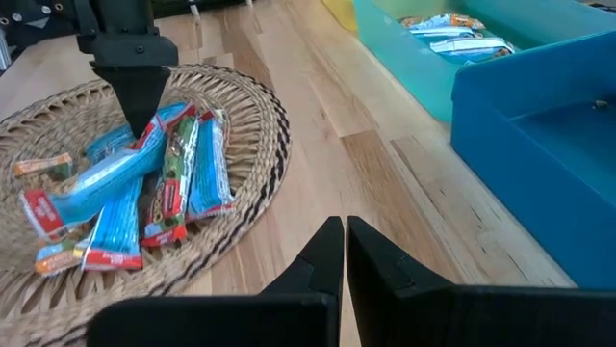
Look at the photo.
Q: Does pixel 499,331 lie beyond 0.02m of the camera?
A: Yes.
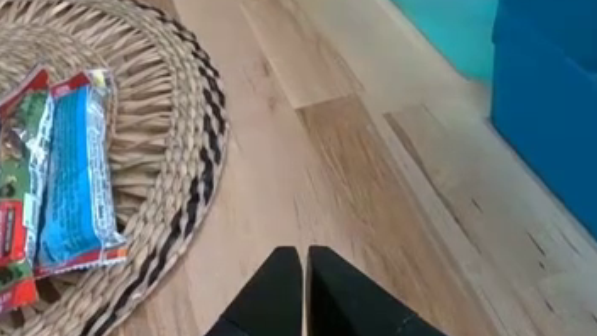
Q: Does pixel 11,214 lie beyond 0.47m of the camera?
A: No.
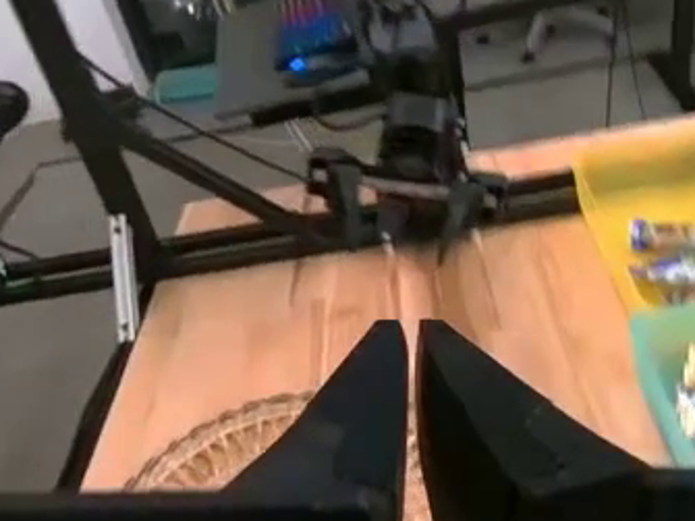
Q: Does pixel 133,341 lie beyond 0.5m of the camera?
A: Yes.
